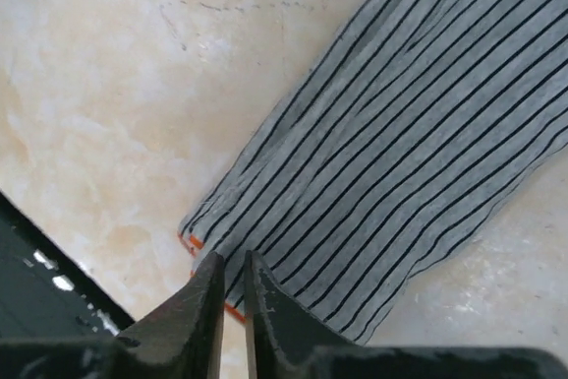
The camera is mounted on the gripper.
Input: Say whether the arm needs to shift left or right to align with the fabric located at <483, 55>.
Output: The fabric located at <483, 55>? right.
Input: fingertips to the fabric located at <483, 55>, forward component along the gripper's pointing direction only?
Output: Approx. 4 centimetres.
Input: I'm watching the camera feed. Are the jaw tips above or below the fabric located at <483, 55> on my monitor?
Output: The jaw tips appear below the fabric located at <483, 55> in the shot.
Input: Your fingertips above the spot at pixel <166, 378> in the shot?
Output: Yes.
